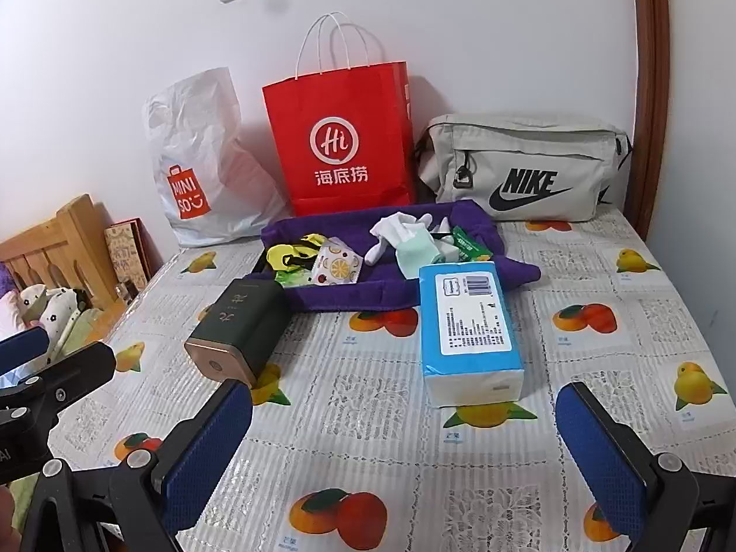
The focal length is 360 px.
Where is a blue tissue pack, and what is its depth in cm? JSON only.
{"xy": [473, 363], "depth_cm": 30.2}
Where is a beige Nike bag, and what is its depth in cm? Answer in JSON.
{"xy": [521, 166], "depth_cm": 54.5}
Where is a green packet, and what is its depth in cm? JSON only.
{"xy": [470, 250], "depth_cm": 48.6}
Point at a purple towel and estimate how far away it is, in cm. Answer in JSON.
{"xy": [382, 287], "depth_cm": 43.6}
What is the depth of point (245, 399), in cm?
10.5
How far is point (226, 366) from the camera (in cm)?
34.9
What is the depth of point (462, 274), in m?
0.396
